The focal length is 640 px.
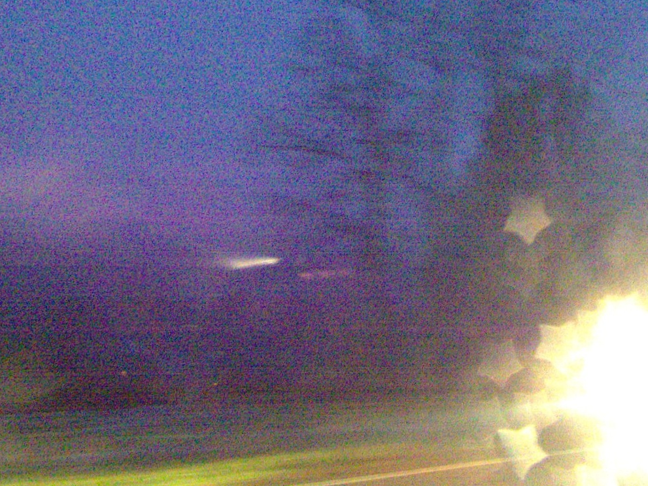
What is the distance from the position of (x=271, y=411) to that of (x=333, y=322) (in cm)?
610

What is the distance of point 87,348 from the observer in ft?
54.2

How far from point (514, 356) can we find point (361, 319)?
5197mm

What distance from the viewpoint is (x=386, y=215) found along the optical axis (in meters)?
20.3

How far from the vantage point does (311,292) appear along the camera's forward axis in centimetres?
1927

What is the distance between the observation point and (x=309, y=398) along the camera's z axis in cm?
1343

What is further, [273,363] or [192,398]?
[273,363]

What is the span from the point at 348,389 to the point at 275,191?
5772 millimetres

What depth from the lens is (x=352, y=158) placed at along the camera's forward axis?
18.7 metres

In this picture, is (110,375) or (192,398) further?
(110,375)

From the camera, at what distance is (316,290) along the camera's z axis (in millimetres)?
19203

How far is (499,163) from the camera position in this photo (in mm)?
16590

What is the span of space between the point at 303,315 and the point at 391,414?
9.12 m

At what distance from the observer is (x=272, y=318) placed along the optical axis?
1939cm

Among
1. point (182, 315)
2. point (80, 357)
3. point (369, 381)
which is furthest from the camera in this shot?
point (182, 315)

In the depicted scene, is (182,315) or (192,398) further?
(182,315)

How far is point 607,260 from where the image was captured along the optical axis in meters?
41.7

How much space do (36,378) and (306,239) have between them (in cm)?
685

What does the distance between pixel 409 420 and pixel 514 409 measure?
1916 mm

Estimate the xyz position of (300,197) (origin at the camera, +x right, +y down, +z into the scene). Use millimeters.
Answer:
(-591, -1193, 18275)

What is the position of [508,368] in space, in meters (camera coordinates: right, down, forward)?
(5.31, 3.48, 17.94)

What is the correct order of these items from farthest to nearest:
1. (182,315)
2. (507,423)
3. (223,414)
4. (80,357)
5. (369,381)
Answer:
1. (182,315)
2. (80,357)
3. (369,381)
4. (223,414)
5. (507,423)

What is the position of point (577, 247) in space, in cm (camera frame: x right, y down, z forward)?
(1776, 16, 4333)
